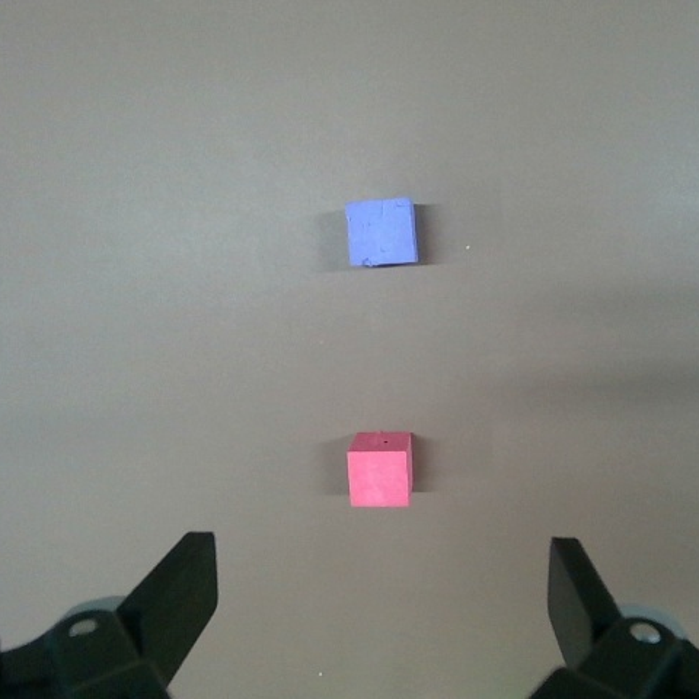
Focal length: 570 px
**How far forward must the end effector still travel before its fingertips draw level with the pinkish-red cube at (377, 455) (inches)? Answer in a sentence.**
Moving straight along its axis, the tool tip reaches the level of the pinkish-red cube at (377, 455) after 15.6 inches.

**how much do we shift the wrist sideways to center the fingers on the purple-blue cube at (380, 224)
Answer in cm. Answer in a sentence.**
Centering the tool tip on the purple-blue cube at (380, 224) calls for a sideways translation of 2.6 centimetres left.

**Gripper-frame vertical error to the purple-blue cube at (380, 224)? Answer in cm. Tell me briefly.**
Shift 15.1 centimetres up.

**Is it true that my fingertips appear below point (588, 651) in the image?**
No.

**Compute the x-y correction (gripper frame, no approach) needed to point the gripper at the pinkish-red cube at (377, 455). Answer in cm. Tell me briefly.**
Move 3.2 centimetres left and 7.2 centimetres down.

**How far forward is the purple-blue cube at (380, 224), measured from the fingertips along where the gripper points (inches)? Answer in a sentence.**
The along-axis distance from the fingertips to the purple-blue cube at (380, 224) works out to 14.7 inches.

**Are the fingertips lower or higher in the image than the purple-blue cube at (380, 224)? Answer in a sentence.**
In the image, the fingertips appear lower than the purple-blue cube at (380, 224).

